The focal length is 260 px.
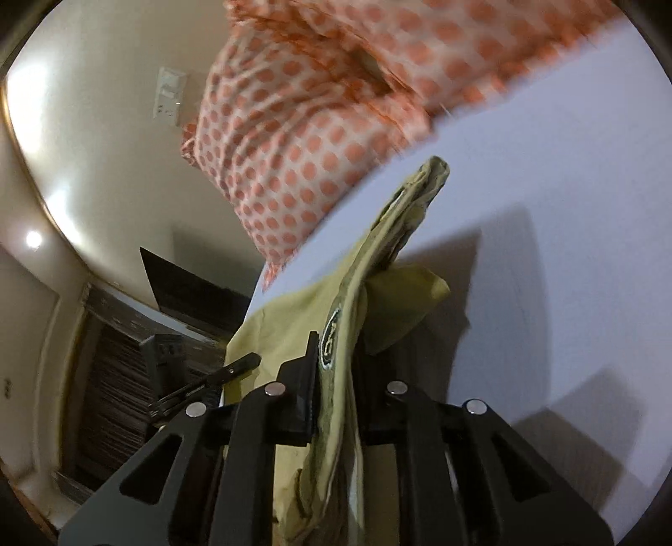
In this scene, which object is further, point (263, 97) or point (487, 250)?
point (263, 97)

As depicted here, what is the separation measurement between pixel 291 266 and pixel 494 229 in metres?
0.405

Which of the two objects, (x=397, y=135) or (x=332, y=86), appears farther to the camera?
(x=332, y=86)

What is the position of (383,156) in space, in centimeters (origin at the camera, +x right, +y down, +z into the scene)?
(6.4, -15.8, 31.9)

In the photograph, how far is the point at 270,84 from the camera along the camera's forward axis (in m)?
0.331

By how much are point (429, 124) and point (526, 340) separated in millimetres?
252

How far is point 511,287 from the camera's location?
11.1cm

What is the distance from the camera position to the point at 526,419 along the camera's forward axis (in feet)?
0.242

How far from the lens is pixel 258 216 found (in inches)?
19.33

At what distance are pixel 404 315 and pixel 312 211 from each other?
326 millimetres

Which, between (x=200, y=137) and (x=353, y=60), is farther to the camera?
(x=200, y=137)

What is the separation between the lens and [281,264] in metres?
0.554

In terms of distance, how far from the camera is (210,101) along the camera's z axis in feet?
1.253

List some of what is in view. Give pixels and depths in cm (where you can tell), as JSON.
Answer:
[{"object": "sheet", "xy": [567, 210]}, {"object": "wall", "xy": [105, 126]}, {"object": "pants", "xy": [345, 336], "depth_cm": 8.6}, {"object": "dark laptop", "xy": [189, 290], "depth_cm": 104.1}]

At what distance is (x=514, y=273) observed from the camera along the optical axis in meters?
0.112

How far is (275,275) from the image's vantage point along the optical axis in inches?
22.99

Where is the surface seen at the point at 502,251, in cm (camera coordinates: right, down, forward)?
(9.5, -1.3, 12.4)

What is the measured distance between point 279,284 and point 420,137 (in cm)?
37.8
